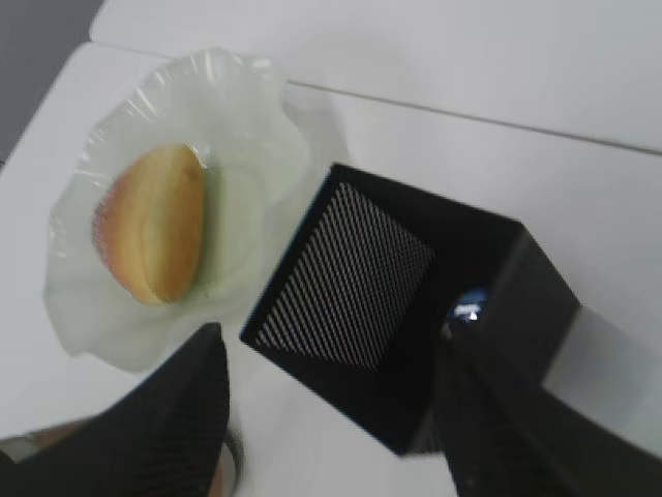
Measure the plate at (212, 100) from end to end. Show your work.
Physical size ≈ 20.1 cm
Endpoints: (105, 359), (251, 57)
Apparent size = √((251 − 105)² + (359 − 57)²) = 335 px
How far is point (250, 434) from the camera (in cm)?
28.6
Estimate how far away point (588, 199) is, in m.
0.23
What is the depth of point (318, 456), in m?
0.26
